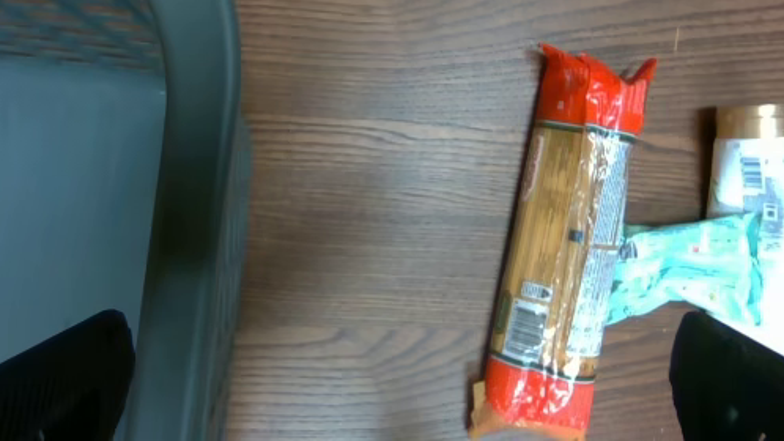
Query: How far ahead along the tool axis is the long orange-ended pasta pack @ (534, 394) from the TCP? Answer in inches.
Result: 7.5 in.
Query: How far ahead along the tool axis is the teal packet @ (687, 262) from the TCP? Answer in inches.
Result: 9.5 in.
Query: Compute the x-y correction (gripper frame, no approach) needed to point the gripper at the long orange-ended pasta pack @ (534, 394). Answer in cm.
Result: 10.5 cm right / 25.1 cm down.
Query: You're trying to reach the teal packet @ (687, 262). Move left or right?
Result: Right.
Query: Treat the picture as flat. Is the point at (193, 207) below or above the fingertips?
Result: Above.
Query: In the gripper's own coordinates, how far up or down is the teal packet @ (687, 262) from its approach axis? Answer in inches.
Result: 6.6 in down.
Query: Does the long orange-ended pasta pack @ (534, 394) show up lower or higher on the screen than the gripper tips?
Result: Lower.
